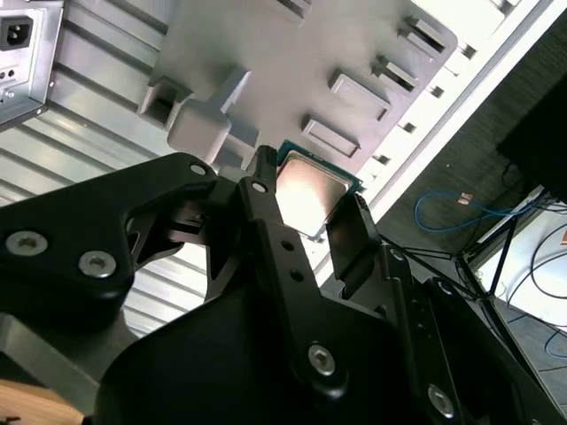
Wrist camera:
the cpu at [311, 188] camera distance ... 6 inches
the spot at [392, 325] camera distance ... 3 inches
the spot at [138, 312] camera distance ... 19 inches
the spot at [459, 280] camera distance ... 53 inches
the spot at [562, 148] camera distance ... 39 inches
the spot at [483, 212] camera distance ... 53 inches
